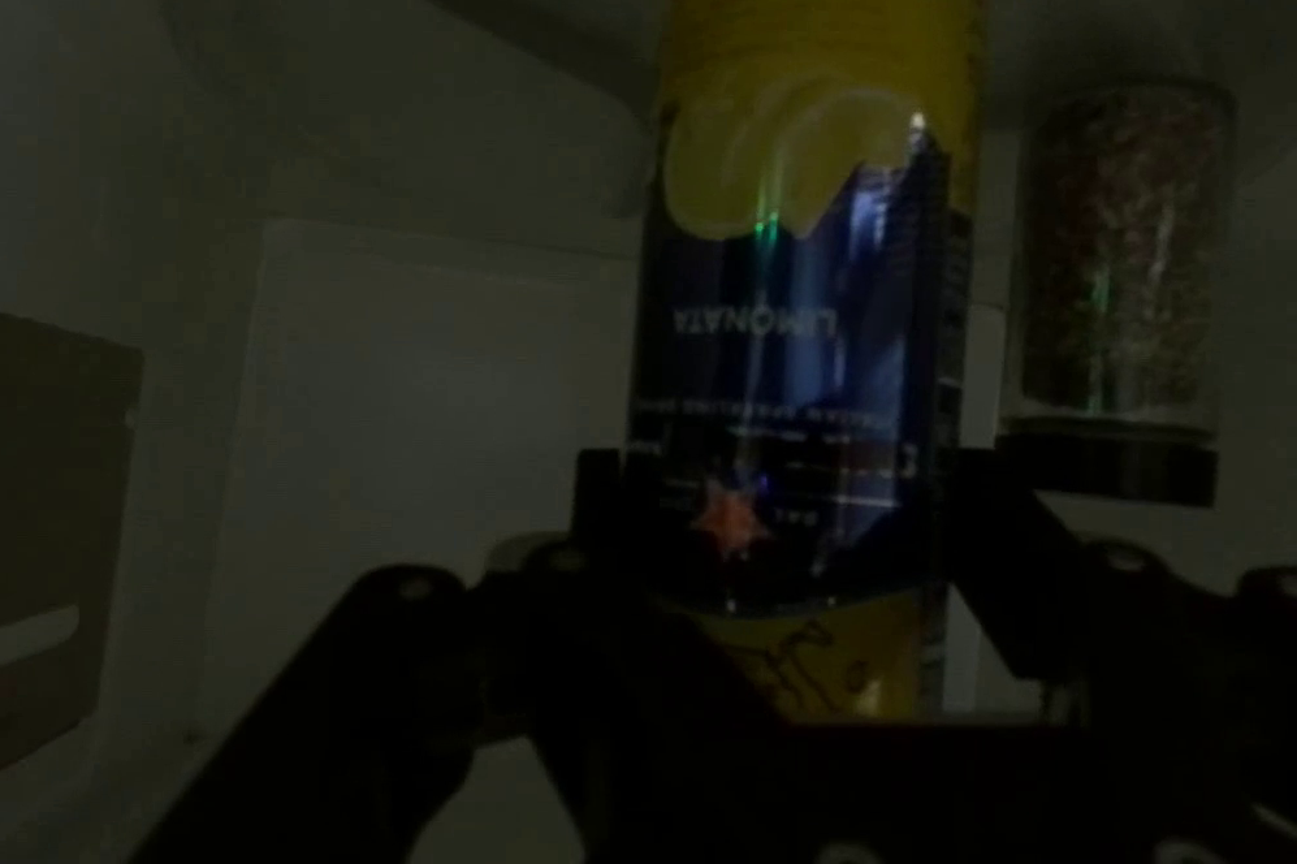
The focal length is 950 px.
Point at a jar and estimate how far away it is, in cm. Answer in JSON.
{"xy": [1122, 264], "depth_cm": 19.9}
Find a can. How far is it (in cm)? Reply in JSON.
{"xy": [802, 319], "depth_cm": 14.3}
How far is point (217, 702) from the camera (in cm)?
41.7
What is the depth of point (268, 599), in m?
0.42
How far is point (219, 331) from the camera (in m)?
0.38
